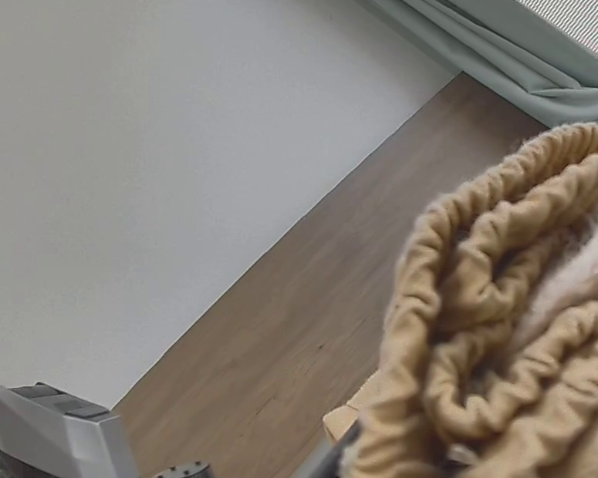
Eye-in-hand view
Prompt: Find which of the point at column 255, row 308 and the point at column 177, row 123 lies farther from the camera. Answer in a sentence.
Response: Between the point at column 255, row 308 and the point at column 177, row 123, the greater distance from the camera belongs to the point at column 177, row 123.

Prompt: What depth does the camera see the point at column 138, row 137 at? Answer in a sentence.
Response: Relative to the camera, the point at column 138, row 137 sits at a depth of 1197 mm.

Prompt: depth of the point at column 339, row 18 relative to the point at column 229, row 204, how much more
Answer in a sentence.
Response: The range offset of the point at column 339, row 18 beyond the point at column 229, row 204 is 186 mm.

Prompt: how far the point at column 138, row 137 from the point at column 255, row 308
Answer in a sentence.
Response: distance from the point at column 138, row 137 to the point at column 255, row 308 is roughly 613 mm

